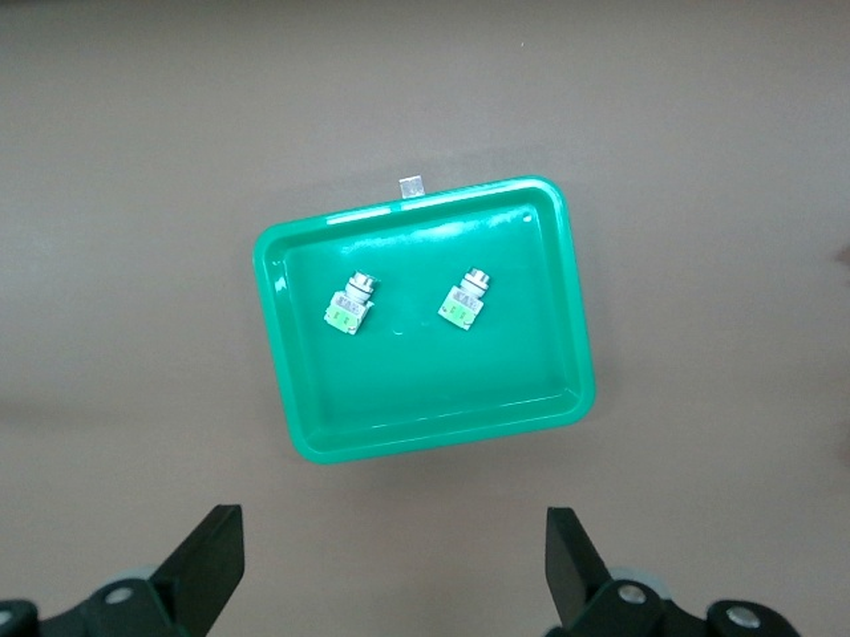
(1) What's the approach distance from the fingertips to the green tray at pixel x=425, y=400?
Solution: 412 mm
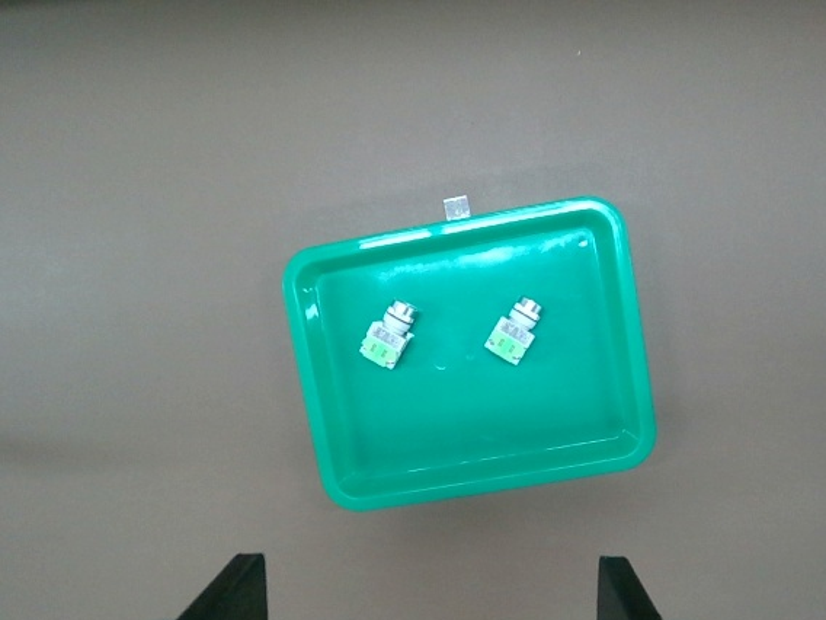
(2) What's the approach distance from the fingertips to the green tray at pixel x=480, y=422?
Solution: 410 mm
